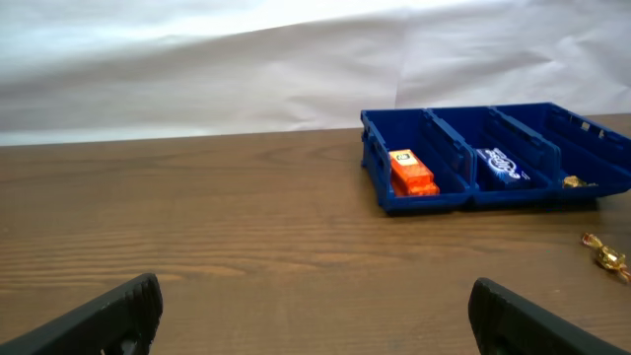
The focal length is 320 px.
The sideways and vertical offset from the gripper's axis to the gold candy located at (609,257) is 28 centimetres right and 13 centimetres down.
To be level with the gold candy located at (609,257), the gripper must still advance 19 centimetres.
